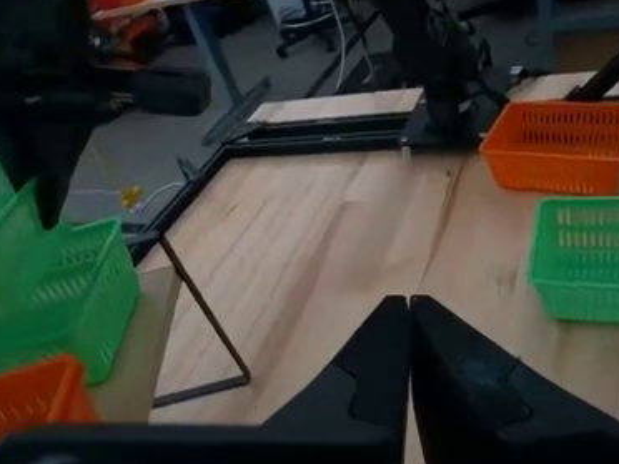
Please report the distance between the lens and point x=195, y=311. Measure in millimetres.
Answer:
roughly 623 mm
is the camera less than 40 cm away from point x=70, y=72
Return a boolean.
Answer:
true
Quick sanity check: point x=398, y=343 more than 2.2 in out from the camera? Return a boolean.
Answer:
true
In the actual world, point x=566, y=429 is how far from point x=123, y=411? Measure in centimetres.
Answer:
roughly 32.2 cm
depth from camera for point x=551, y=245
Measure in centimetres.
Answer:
roughly 49.1 cm
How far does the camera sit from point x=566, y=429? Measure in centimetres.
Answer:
roughly 5.5 cm
